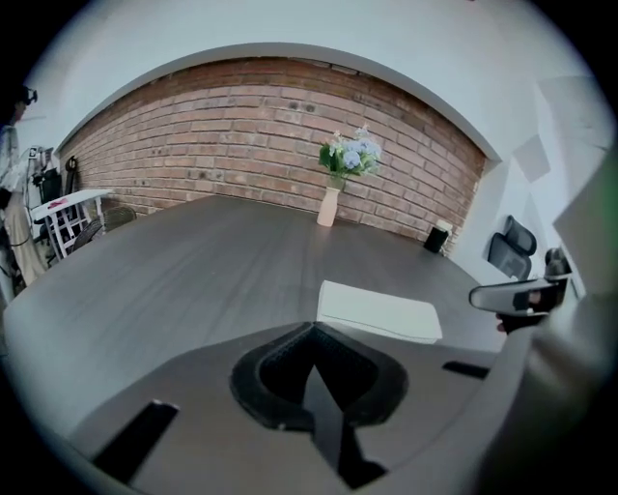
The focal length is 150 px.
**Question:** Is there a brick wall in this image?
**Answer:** yes

